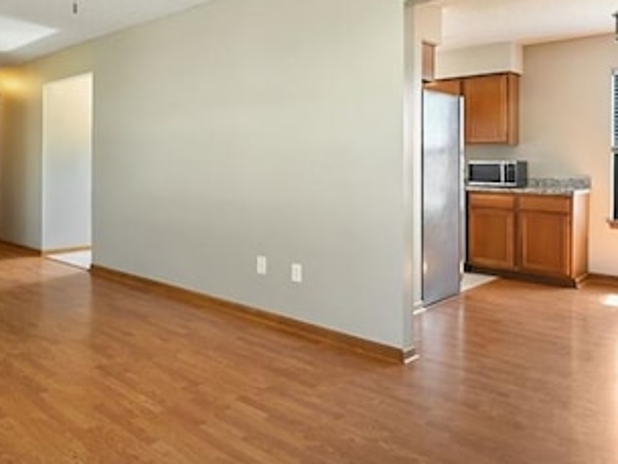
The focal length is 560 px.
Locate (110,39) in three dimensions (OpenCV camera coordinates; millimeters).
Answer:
(-2029, -1973, 5327)

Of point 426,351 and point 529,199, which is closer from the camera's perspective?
point 426,351

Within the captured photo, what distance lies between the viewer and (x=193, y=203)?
479 cm

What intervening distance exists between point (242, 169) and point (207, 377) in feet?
5.87

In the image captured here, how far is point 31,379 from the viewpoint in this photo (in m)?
2.92

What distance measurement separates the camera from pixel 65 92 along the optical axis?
21.5 ft

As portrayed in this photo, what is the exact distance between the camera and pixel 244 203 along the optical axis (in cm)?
443

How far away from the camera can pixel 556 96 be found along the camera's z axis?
651cm

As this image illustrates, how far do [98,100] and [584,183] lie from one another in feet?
16.5

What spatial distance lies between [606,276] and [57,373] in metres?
5.51

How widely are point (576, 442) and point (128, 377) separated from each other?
2105 mm

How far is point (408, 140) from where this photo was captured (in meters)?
3.62

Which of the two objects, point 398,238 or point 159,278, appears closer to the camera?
point 398,238

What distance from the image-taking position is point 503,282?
20.6ft

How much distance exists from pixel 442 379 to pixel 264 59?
2.44 m

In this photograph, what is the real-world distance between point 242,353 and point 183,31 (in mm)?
2820

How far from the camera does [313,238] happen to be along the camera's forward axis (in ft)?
13.2

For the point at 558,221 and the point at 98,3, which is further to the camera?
the point at 558,221

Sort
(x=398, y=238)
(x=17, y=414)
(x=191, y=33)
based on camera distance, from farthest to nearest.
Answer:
(x=191, y=33) > (x=398, y=238) > (x=17, y=414)

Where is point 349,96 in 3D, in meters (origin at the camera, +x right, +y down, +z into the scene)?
(0.24, -0.89, 3.71)

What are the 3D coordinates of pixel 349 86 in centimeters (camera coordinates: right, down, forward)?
(24, -95, 371)

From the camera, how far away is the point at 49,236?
262 inches

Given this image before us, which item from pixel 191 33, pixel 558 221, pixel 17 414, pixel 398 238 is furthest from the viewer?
pixel 558 221
